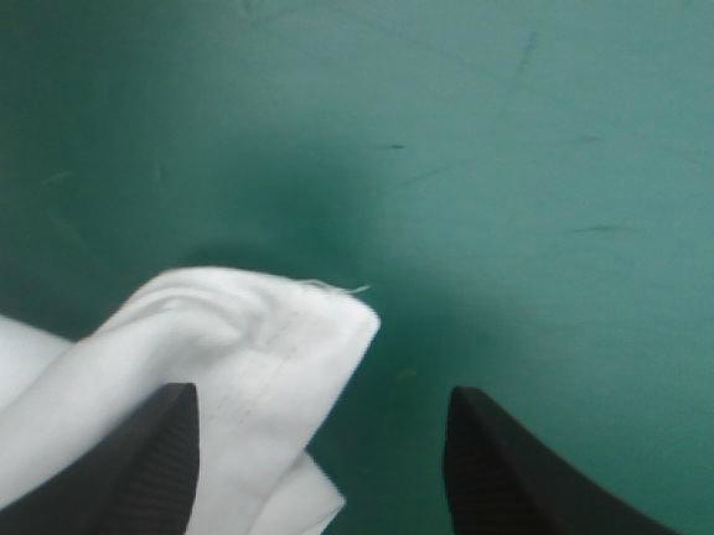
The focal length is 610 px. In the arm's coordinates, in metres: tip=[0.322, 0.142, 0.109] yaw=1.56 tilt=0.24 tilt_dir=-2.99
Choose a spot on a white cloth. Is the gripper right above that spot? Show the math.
White cloth: pixel (255, 507)
Where the gripper would land: (324, 405)
Gap right in the image ≈ -0.015 m
Gap up in the image ≈ -0.023 m
Image right, in the arm's axes = (cos(yaw), sin(yaw)) = (cos(1.56), sin(1.56)) = (0.011, 1.000)
Image up, in the arm's axes = (-sin(yaw), cos(yaw)) = (-1.000, 0.011)
Move = gap right × image right + gap up × image up = -0.015 × (0.011, 1.000) + (-0.023) × (-1.000, 0.011) = (0.023, -0.015) m
New position = tip + move = (0.322, 0.142) + (0.023, -0.015) = (0.345, 0.127) m
Distance to move = √(0.023² + (-0.015)²) = 0.027 m
Lined up (within 0.02 m)? 0.027 ≥ 0.02, so no
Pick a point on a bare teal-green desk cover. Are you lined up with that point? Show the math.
Bare teal-green desk cover: pixel (492, 161)
Where the gripper would land: (324, 405)
Gap right in the image ≈ 0.036 m
Gap up in the image ≈ 0.055 m
Image right, in the arm's axes = (cos(yaw), sin(yaw)) = (cos(1.56), sin(1.56)) = (0.011, 1.000)
Image up, in the arm's axes = (-sin(yaw), cos(yaw)) = (-1.000, 0.011)
Move = gap right × image right + gap up × image up = 0.036 × (0.011, 1.000) + 0.055 × (-1.000, 0.011) = (-0.055, 0.037) m
New position = tip + move = (0.322, 0.142) + (-0.055, 0.037) = (0.267, 0.179) m
Distance to move = √((-0.055)² + 0.037²) = 0.066 m
Lined up (within 0.02 m)? 0.066 ≥ 0.02, so no
